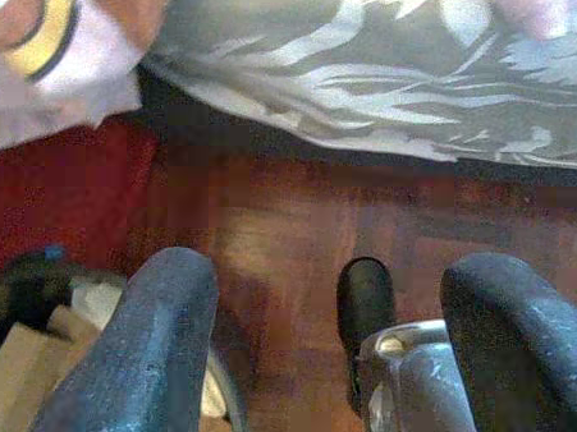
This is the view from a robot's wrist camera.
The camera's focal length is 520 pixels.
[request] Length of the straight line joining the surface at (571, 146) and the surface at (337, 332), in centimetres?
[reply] The distance is about 35.8 centimetres.
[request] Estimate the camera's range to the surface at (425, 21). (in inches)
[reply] About 10.8 inches.
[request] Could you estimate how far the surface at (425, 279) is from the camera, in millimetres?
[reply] That's 646 millimetres.
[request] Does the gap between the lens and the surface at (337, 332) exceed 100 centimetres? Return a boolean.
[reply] false
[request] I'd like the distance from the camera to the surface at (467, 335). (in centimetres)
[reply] 9.3 centimetres from the camera.
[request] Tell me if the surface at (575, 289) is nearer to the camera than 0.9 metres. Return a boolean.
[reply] true
